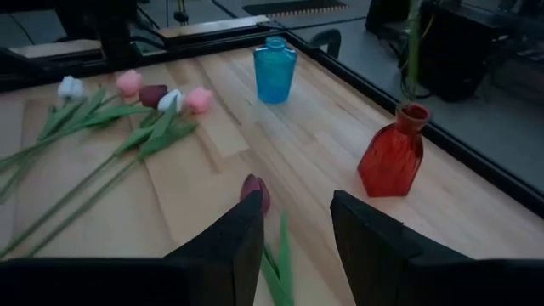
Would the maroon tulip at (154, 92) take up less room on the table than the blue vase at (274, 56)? yes
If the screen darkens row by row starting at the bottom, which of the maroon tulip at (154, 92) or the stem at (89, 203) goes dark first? the stem
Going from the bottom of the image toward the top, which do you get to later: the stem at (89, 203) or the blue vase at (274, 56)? the blue vase
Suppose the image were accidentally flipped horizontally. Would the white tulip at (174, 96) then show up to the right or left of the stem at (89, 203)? left
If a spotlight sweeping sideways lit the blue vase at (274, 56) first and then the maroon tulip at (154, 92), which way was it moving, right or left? left
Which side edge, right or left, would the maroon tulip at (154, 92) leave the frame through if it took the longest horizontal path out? right
